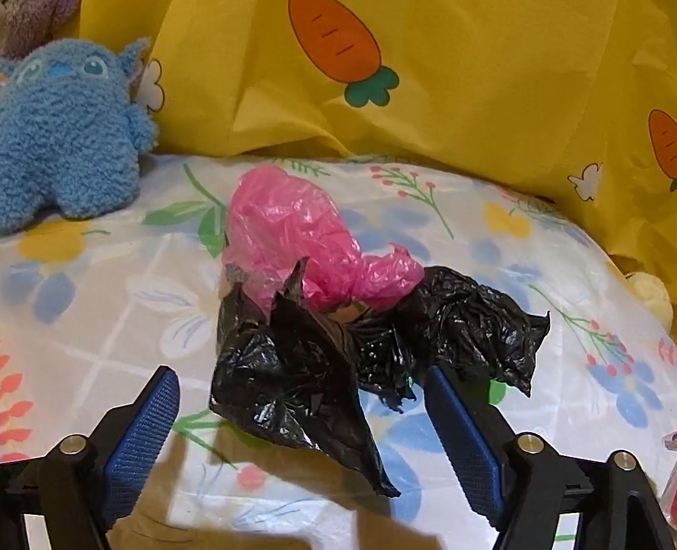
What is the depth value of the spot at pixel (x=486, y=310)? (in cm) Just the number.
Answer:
18.7
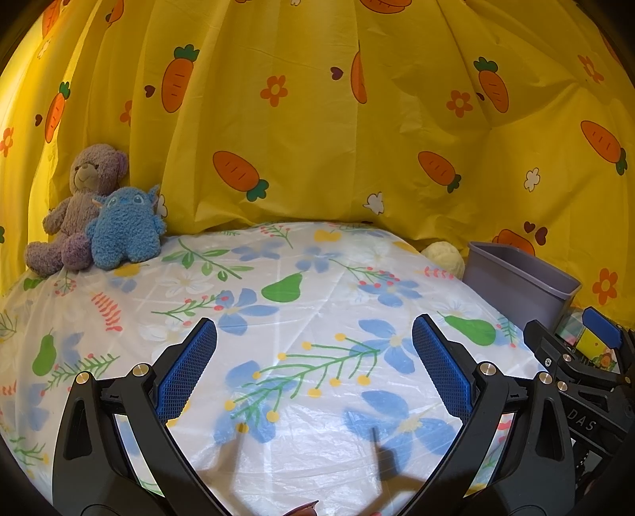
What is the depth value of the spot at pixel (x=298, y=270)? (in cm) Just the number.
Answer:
42.1
